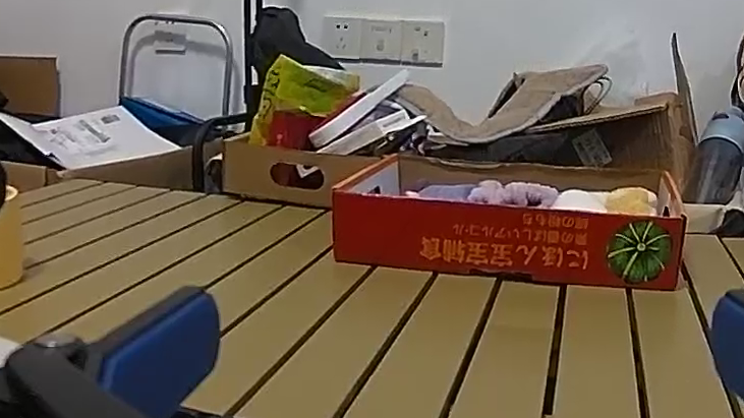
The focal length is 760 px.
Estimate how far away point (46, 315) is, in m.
0.51
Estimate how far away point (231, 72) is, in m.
1.59
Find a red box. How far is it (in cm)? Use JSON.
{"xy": [383, 225], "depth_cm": 70.9}
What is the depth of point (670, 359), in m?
0.51
